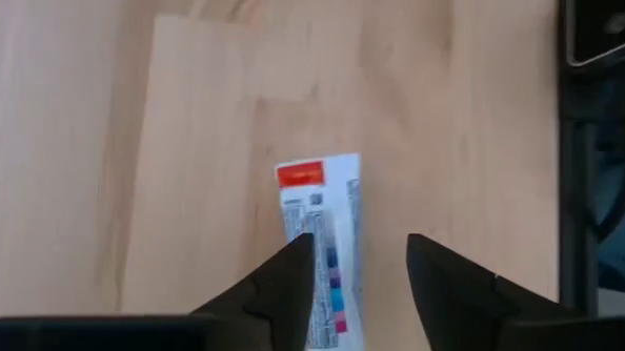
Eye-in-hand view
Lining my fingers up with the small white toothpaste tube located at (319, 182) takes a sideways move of 0.016 m left.
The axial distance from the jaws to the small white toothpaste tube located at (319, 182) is 0.042 m.
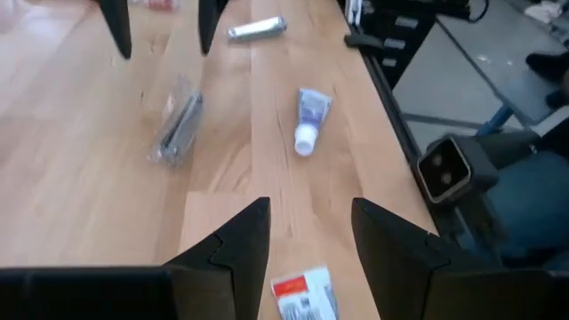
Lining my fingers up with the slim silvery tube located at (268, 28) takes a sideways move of 0.035 m left.
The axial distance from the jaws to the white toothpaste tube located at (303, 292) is 0.040 m.
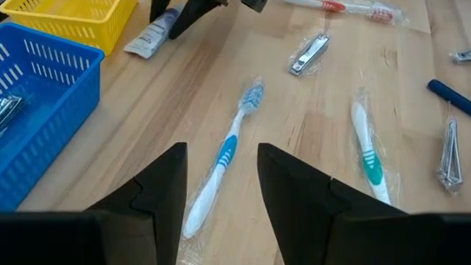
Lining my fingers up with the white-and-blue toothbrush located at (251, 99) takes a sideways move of 0.043 m right.
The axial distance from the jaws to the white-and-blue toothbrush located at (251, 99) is 0.174 m.
